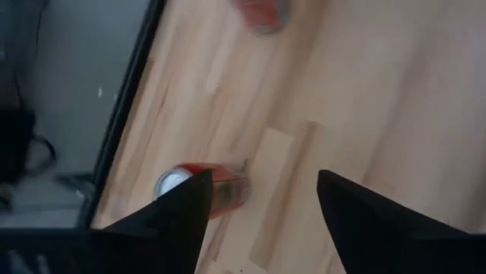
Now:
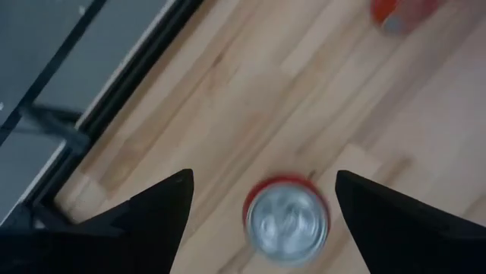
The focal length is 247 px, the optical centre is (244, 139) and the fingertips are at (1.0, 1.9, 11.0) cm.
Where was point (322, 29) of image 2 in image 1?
[221, 52]
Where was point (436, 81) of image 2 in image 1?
[315, 57]
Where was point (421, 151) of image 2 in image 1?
[323, 115]
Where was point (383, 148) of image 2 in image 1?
[293, 123]
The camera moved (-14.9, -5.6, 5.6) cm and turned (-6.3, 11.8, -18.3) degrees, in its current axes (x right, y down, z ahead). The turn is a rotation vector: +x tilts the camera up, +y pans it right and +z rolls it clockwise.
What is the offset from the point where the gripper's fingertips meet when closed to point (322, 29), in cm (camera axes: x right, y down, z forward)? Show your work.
Same point in image 1: (221, 52)
Lens distortion: small
Corrected for the turn = (221, 52) rotated by (6.3, -11.8, 18.3) degrees = (202, 6)
Disparity in x = 202 - 322 = -120 px
Pixels from centre = 202 - 244 = -42 px
Depth = (focal length * move right - pixels from centre * move ahead) / disparity = (247 * (-14.9) - (-42) * 5.6) / (-120) = (-3680.3 - (-235.2)) / (-120) = -3445.1 / (-120) = 28.7 cm
Right of the camera = (x - centre x) * depth / focal length = (322 - 244) * 28.7 / 247 = 9.1 cm
Down from the camera = (y - centre y) * depth / focal length = (29 - 139) * 28.7 / 247 = -12.8 cm
Offset = (right, down, depth) - fingertips = (9.1, -12.8, 28.7) - (1.0, 1.9, 11.0) = (8.1, -14.7, 17.7) cm
If I closed now, would that point be between the fingertips? no
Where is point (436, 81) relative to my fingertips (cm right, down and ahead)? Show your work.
Same point in image 1: (315, 57)
Lens distortion: small
Corrected for the turn = (315, 57) rotated by (6.3, -11.8, 18.3) degrees = (291, 49)
Disparity in x = 291 - 436 = -145 px
Pixels from centre = 291 - 244 = 47 px
Depth = (focal length * move right - pixels from centre * move ahead) / disparity = (247 * (-14.9) - 47 * 5.6) / (-145) = (-3680.3 - 263.2) / (-145) = -3943.5 / (-145) = 27.2 cm
Right of the camera: about 21.4 cm
Down from the camera: about -6.4 cm
Offset = (right, down, depth) - fingertips = (21.4, -6.4, 27.2) - (1.0, 1.9, 11.0) = (20.4, -8.3, 16.2) cm
If I closed now, would that point be between the fingertips? no
